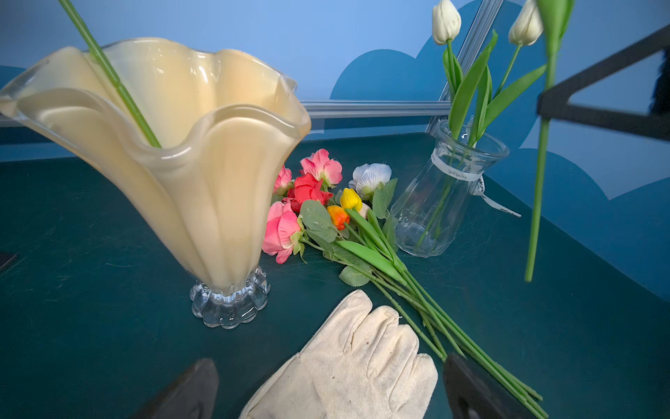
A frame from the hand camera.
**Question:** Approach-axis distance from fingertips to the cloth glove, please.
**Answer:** 9.4 centimeters

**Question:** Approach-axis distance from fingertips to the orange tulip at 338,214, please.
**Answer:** 26.7 centimeters

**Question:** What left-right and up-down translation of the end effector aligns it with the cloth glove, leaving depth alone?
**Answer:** Right 2.8 centimeters, then down 15.8 centimeters

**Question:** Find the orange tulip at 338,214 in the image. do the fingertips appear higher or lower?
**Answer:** Lower

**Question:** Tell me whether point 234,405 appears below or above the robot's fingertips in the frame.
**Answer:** Below

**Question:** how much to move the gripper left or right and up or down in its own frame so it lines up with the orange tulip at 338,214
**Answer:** Right 1.2 centimeters, then down 6.4 centimeters

